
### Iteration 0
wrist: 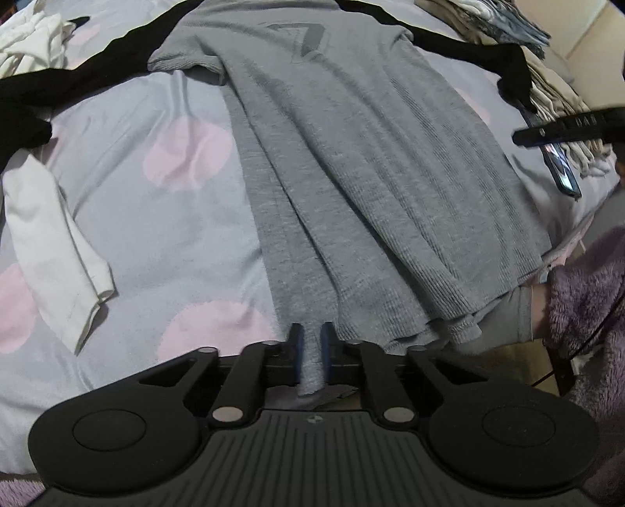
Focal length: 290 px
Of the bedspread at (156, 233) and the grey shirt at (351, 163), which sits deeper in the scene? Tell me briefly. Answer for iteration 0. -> The more distant is the grey shirt.

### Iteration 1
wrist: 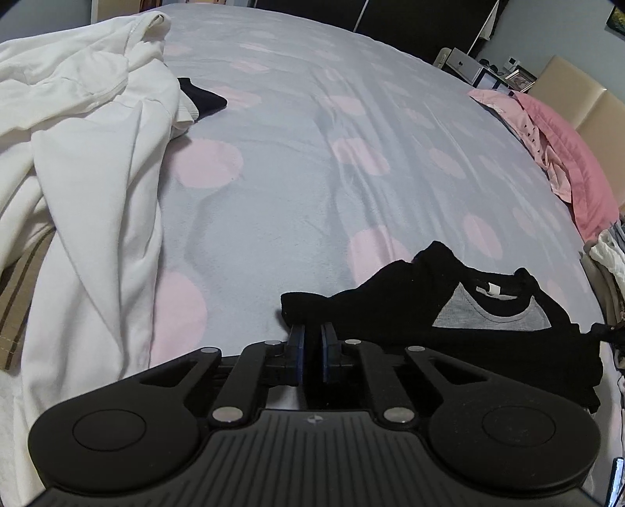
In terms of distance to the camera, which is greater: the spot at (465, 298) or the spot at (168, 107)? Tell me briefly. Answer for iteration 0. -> Looks like the spot at (168, 107).
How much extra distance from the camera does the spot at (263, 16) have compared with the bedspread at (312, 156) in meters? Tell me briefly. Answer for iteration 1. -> That's about 0.452 metres.
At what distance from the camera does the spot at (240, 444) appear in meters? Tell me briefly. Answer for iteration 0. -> That's 0.049 metres.
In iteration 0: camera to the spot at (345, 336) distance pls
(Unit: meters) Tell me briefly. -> About 0.161 metres from the camera.
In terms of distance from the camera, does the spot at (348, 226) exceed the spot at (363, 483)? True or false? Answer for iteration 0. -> True.
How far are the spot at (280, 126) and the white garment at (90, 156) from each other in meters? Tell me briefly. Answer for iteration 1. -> That's roughly 0.224 metres.
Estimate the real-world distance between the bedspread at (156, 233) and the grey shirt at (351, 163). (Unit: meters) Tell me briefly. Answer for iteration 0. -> It's about 0.141 metres.
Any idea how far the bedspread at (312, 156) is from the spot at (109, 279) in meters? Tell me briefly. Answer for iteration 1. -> Just about 0.230 metres.
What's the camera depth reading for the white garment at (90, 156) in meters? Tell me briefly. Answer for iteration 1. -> I'd say 0.121 metres.
